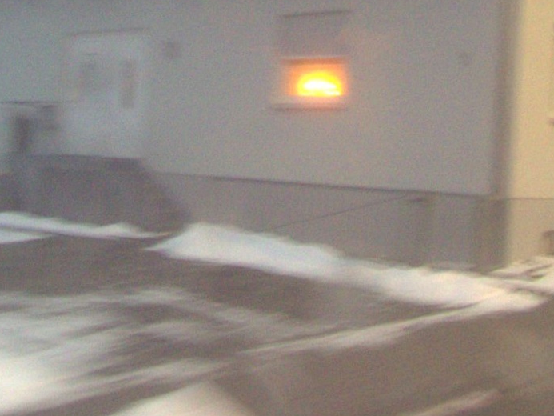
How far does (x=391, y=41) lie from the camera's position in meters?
11.7

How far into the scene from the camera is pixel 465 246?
11.2m

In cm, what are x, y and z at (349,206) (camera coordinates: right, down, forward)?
(101, -3, 1209)

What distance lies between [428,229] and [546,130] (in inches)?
139

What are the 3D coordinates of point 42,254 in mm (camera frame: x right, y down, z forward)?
(-3038, 601, 10038)

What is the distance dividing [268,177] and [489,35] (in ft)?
11.1

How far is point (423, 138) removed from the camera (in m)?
11.5

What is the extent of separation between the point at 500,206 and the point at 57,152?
8.09 metres

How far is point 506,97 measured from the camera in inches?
428

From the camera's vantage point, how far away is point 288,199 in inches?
494

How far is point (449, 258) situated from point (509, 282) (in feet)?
4.43

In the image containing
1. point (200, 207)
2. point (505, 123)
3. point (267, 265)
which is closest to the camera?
point (267, 265)

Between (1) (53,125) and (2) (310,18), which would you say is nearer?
(2) (310,18)

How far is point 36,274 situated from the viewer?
856 centimetres

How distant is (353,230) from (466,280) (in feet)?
10.3

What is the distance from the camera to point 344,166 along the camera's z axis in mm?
12099

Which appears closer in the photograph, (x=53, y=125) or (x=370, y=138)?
(x=370, y=138)

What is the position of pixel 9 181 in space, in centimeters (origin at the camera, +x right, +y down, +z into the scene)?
(-513, -47, 1466)

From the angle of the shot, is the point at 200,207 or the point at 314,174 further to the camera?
the point at 200,207

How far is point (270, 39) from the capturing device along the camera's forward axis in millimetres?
12626

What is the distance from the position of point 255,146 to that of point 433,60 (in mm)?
3003

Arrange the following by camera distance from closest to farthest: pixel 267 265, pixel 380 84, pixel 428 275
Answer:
pixel 428 275
pixel 267 265
pixel 380 84

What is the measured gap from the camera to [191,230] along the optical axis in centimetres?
1116
